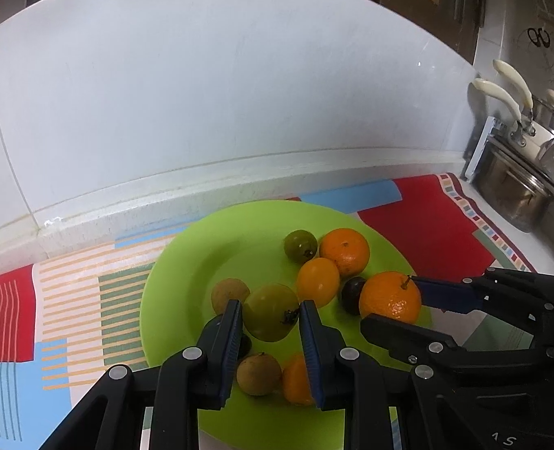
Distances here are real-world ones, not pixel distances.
distance from the point at (347, 245) to the point at (78, 185)?

~24 cm

Give a pixel on a white backsplash, and its distance along the optical axis in centimeters.

(212, 89), 18 cm

Say how far the lime green plate near (192, 260) is from the point at (68, 232).

~13 cm

Where in the image do you see a yellow-green fruit, and how far from the camera (in centimeters)?

(270, 313), 10 cm

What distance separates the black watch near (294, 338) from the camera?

no black watch in view

Where along the depth axis is the point at (185, 51), counting from the camera?

~15 cm

